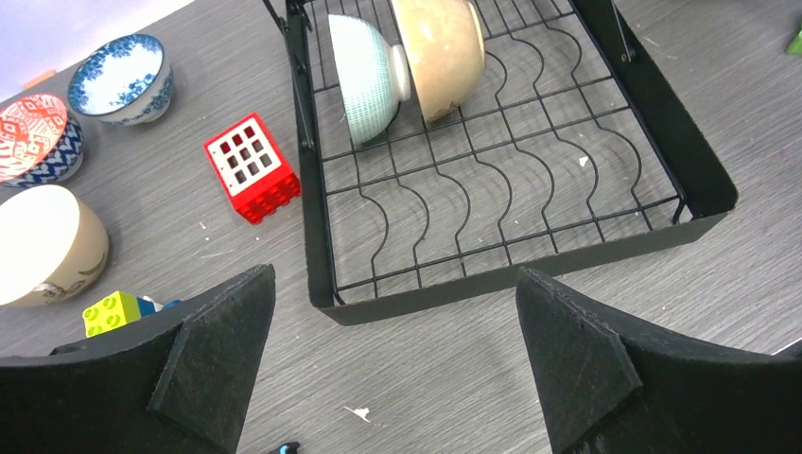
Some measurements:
Q: Quick check: the blue bowl at [121, 84] wider than 3 inches? (Y/N)
A: Y
Q: Check which of the tan bowl at [438, 23] and the blue bowl at [121, 84] is farther from the camera.
A: Farther: the blue bowl
